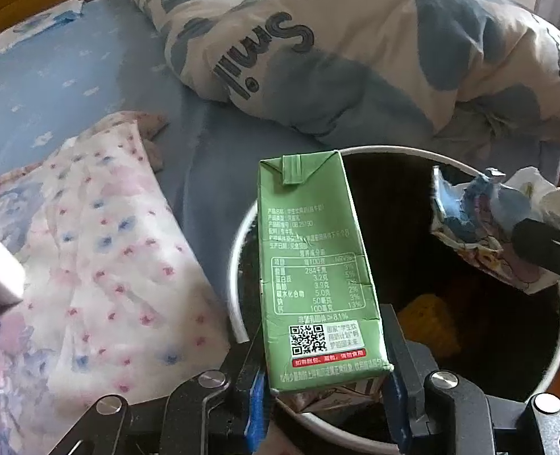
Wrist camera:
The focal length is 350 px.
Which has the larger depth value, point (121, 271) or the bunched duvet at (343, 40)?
bunched duvet at (343, 40)
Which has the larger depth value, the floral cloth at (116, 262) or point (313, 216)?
floral cloth at (116, 262)
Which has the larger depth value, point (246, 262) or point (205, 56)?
point (205, 56)
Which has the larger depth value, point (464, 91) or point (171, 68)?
point (171, 68)
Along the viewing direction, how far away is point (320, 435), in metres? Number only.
0.129
